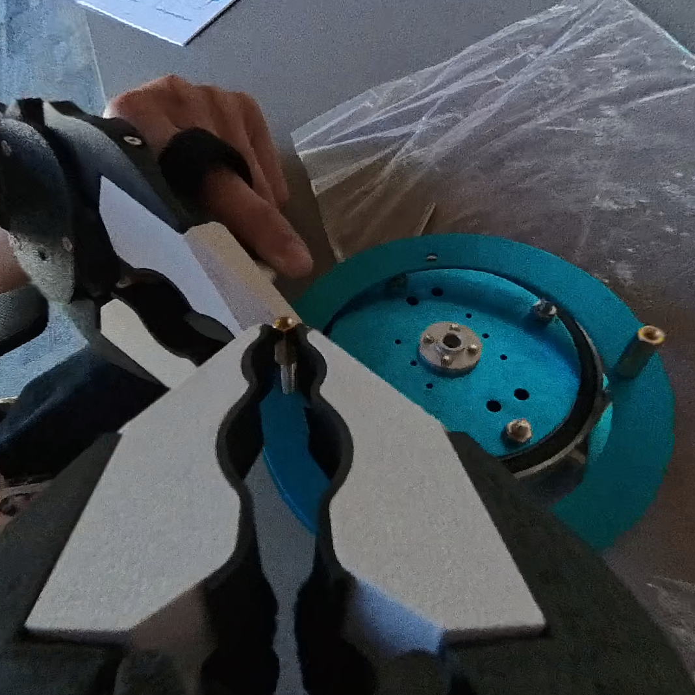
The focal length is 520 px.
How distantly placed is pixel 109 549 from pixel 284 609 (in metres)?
0.123

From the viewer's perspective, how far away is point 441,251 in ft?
0.615

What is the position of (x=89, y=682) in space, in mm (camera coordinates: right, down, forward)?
(-29, 38, 53)

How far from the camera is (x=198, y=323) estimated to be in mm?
201

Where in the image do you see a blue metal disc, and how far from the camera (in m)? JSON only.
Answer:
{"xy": [474, 294], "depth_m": 0.182}

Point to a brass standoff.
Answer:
(286, 347)

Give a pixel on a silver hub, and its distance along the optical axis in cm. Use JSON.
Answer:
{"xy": [451, 347], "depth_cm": 16.4}

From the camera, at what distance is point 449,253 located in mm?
186

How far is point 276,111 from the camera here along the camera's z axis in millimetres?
328

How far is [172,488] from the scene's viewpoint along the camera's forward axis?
79 millimetres

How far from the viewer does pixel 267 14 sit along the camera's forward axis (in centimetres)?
39.5

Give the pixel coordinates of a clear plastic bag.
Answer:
[613, 168]

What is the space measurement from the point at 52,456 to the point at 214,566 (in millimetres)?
456

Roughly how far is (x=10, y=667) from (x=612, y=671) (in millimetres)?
69

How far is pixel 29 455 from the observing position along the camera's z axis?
0.434 metres

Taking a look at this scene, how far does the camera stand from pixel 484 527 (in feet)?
0.256

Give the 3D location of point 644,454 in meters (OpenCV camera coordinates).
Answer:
(0.075, 0.029, 0.143)
